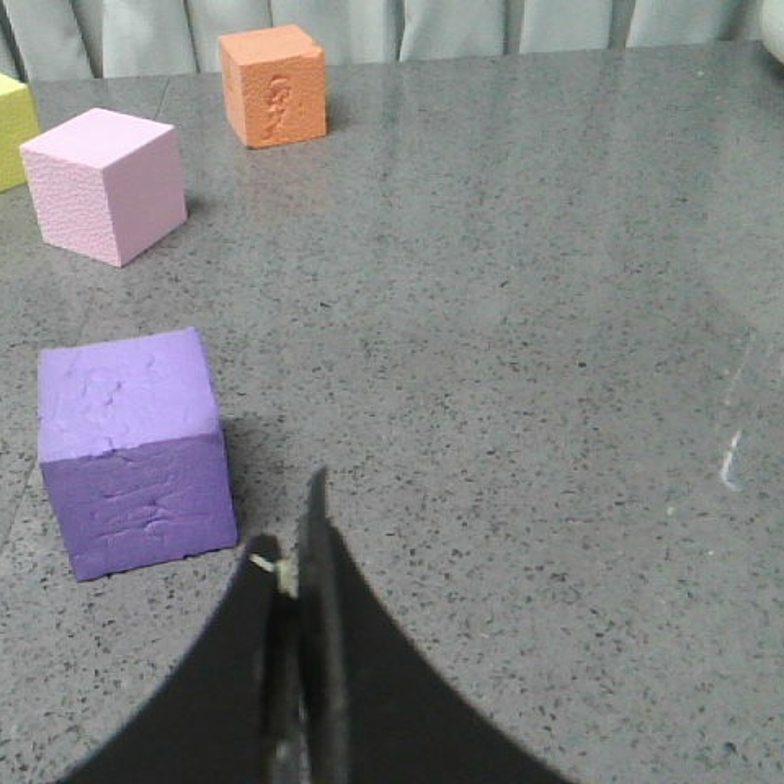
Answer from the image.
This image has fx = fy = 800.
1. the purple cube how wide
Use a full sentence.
The purple cube is approximately 2.3 inches in width.
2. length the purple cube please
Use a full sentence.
The span of the purple cube along its longest direction is 3.2 inches.
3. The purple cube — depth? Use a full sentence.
Looking through the camera, the purple cube is about 10.1 inches away.
